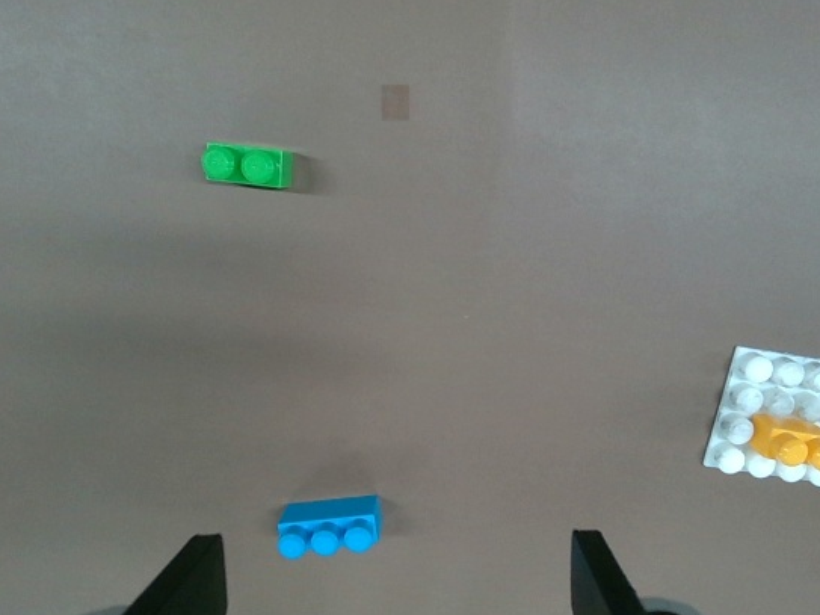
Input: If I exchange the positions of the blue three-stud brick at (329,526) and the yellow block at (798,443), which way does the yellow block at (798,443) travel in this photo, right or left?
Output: left
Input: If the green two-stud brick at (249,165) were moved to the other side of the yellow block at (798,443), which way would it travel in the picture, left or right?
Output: right
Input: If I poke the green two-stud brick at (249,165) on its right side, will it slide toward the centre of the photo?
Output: no
